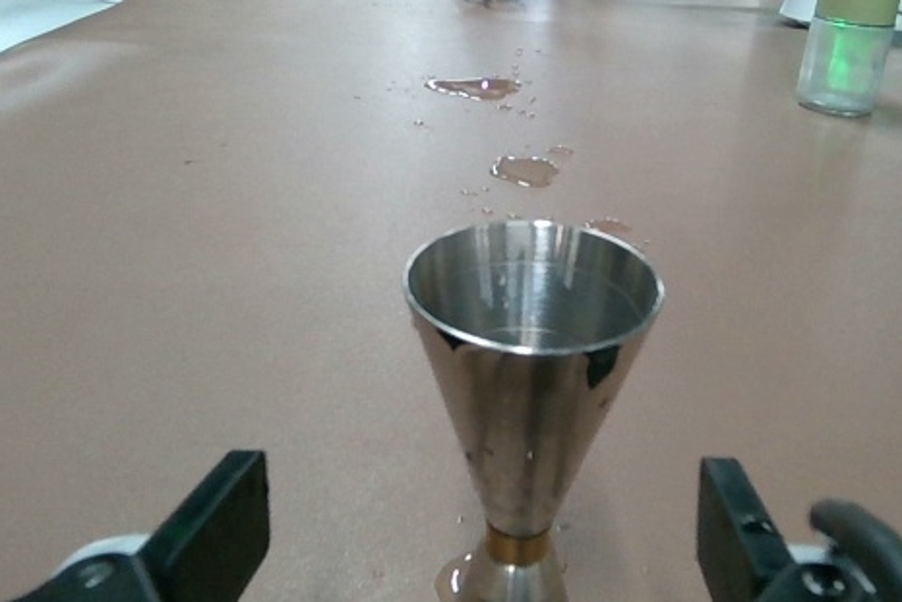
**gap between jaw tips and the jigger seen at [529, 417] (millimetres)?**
It's 47 mm.

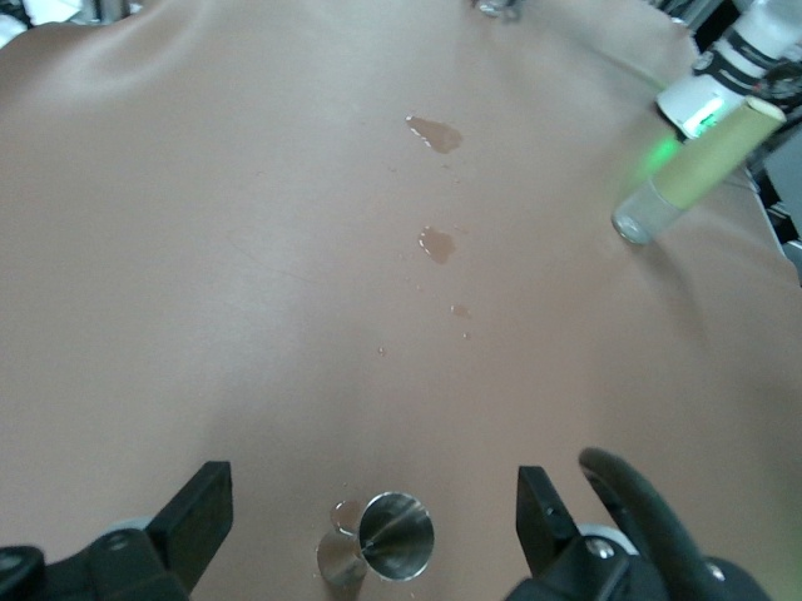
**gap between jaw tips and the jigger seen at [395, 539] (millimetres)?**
It's 154 mm.

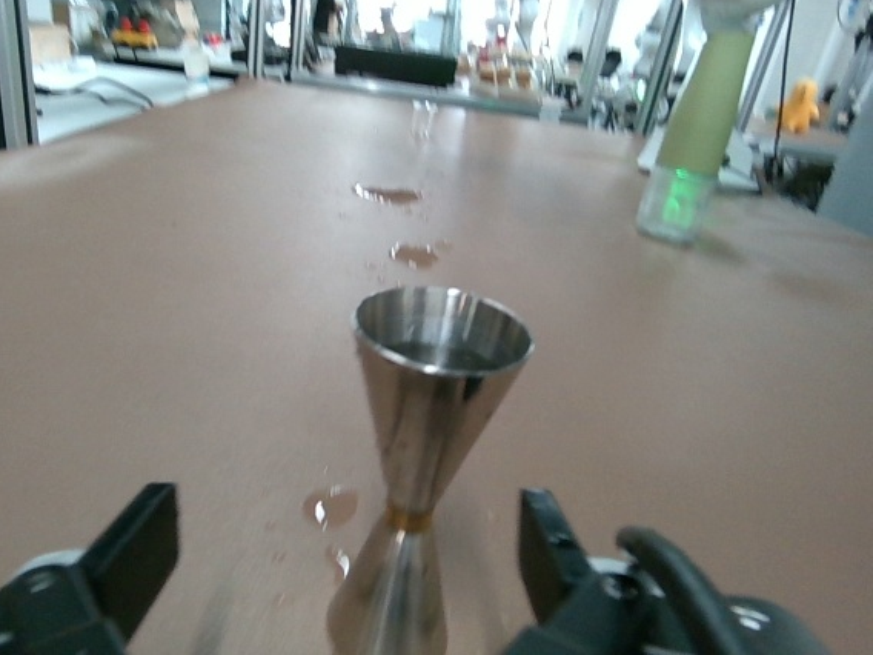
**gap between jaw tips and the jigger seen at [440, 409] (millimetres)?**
It's 43 mm.

